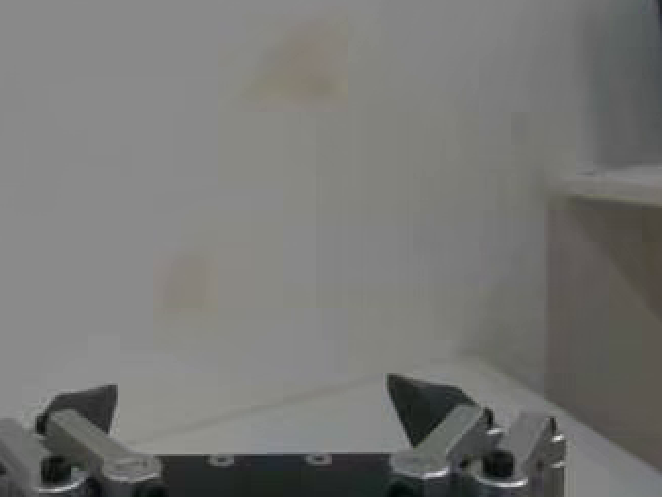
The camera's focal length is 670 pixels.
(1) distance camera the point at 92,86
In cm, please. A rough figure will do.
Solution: 60 centimeters.
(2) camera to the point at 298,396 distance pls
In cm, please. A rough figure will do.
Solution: 69 centimeters.
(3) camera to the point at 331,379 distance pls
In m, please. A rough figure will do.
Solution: 0.70 meters.
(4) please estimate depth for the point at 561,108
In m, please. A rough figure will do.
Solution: 0.73 meters.
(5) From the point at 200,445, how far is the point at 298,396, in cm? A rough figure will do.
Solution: 12 centimeters.
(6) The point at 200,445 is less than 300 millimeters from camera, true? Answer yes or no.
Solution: No.
